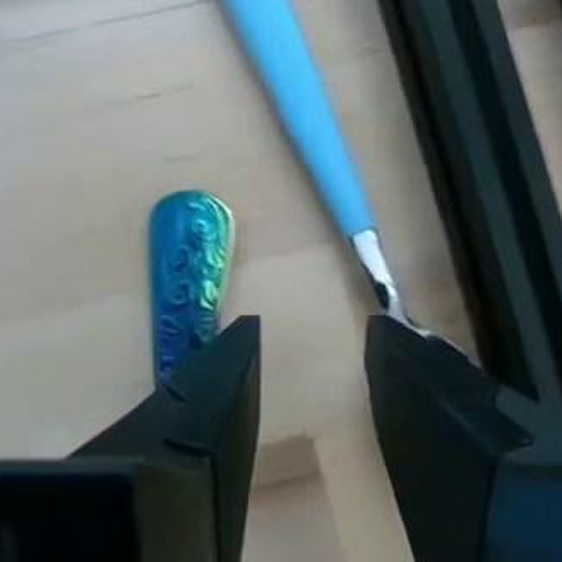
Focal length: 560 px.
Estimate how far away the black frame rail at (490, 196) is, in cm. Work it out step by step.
Real span: about 2.8 cm
Edges: (441, 211), (549, 179)
Span in pixels = sqrt((549 - 441)^2 + (211 - 179)^2) = 113 px
Depth = focal length * real span / span in pixels = 560 * 2.8 / 113 = 13.9 cm
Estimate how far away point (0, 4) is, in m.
0.140
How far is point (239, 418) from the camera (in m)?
0.073
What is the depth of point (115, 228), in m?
0.138
